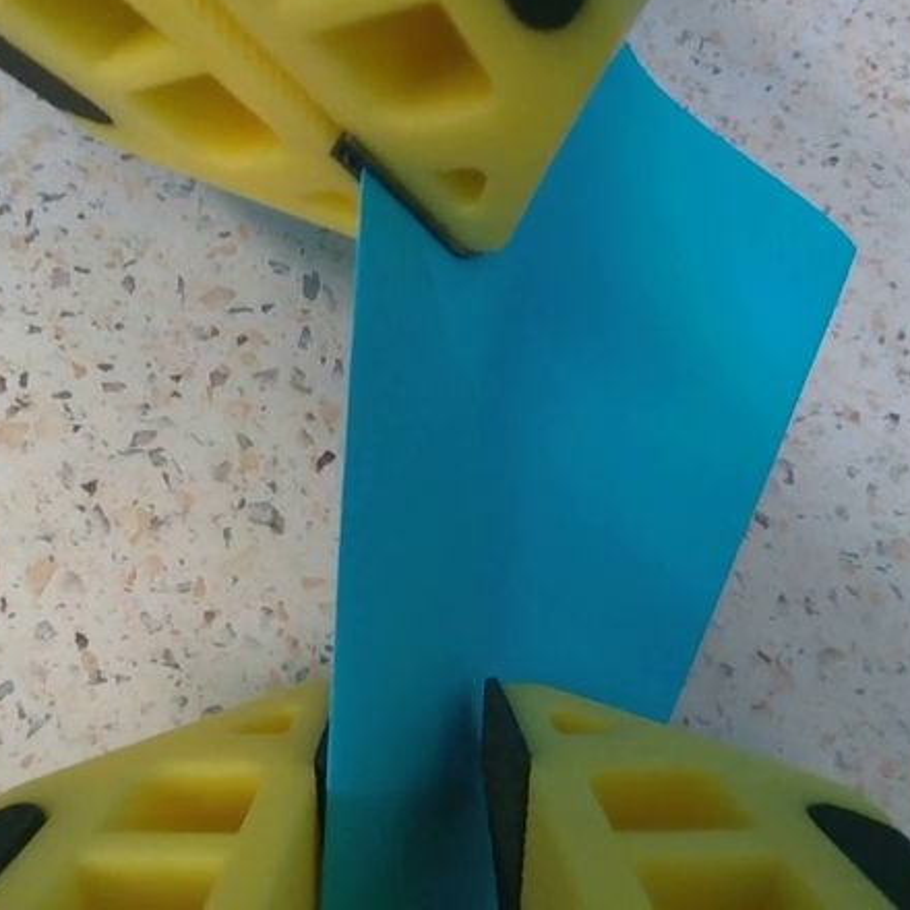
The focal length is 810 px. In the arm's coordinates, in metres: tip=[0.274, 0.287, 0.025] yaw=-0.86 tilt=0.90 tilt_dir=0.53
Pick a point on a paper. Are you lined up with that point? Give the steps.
Paper: pixel (573, 398)
Where the gripper would land, going straight down: (420, 722)
Gap right in the image ≈ 0.026 m
Gap up in the image ≈ 0.049 m
Image right, in the arm's axes = (cos(yaw), sin(yaw)) = (cos(-0.86), sin(-0.86)) = (0.652, -0.758)
Image up, in the arm's axes = (-sin(yaw), cos(yaw)) = (0.758, 0.652)
Move = gap right × image right + gap up × image up = 0.026 × (0.652, -0.758) + 0.049 × (0.758, 0.652) = (0.054, 0.012) m
Target = tip + move = (0.274, 0.287) + (0.054, 0.012) = (0.328, 0.299) m
Length of the move = √(0.054² + 0.012²) = 0.055 m
Lined up (within 0.02 m)? 0.055 ≥ 0.02, so no
